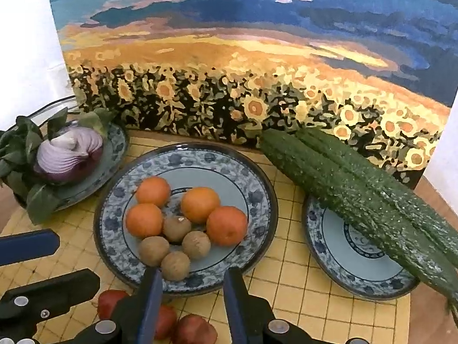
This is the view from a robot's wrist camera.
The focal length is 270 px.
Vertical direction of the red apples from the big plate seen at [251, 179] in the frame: down
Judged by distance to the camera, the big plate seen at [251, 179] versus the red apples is farther.
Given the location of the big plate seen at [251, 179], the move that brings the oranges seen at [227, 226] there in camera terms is 3.2 centimeters to the right, 4.3 centimeters up and 5.4 centimeters forward.
